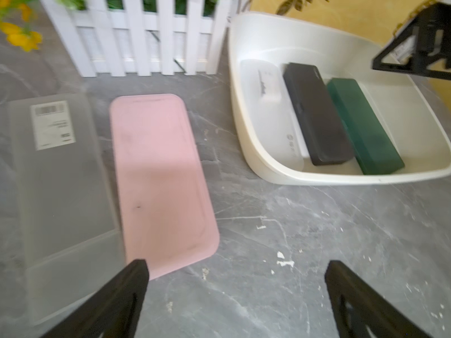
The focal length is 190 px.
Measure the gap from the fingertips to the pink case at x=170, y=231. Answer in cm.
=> about 11.7 cm
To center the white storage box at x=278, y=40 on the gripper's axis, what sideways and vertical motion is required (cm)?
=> 8.2 cm to the right, 12.1 cm up
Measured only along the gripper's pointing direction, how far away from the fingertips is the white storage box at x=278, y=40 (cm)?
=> about 34.4 cm
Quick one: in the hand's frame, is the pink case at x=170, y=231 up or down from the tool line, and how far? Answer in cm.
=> 5.6 cm down
